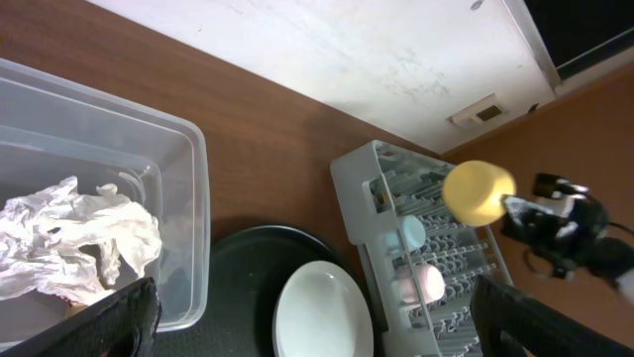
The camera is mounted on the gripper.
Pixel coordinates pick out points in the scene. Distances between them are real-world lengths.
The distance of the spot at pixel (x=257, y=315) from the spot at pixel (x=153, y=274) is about 13.8 centimeters.
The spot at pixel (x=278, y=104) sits 60.0 centimeters from the camera.
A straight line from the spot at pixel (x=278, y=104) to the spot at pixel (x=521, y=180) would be 79.6 centimeters long.
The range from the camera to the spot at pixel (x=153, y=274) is 31.9 centimeters.
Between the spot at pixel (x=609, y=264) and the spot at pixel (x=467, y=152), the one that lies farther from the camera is the spot at pixel (x=467, y=152).
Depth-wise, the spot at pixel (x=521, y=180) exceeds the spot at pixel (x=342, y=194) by 35.9 centimeters.
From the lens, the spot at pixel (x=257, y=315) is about 39.5 centimeters away.
